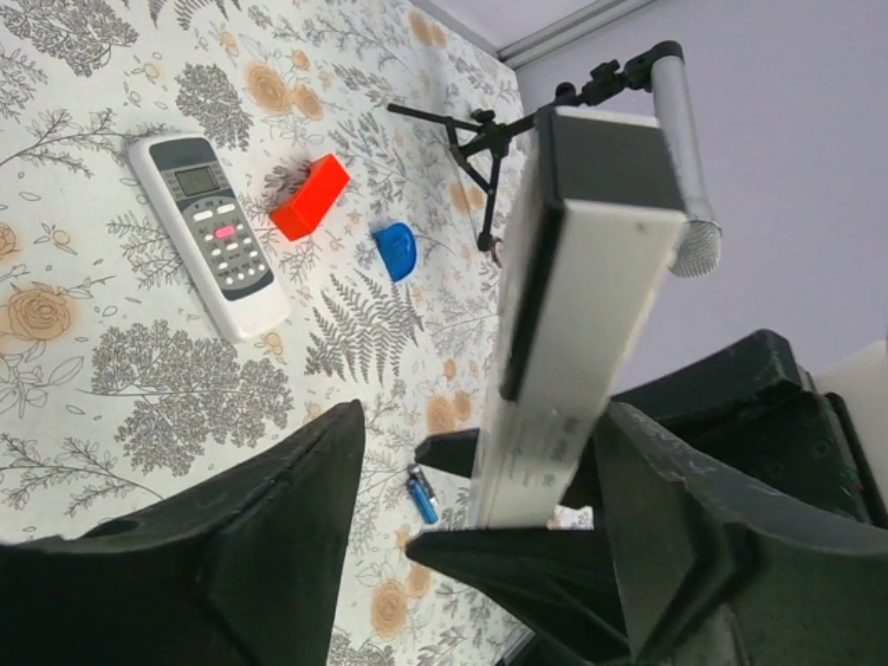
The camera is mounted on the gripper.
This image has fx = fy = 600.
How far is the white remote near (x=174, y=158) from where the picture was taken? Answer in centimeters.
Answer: 36.0 cm
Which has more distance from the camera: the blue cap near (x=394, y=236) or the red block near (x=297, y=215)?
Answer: the blue cap
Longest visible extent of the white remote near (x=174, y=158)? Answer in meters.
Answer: 0.132 m
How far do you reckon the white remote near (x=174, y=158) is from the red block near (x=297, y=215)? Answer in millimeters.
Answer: 90 mm
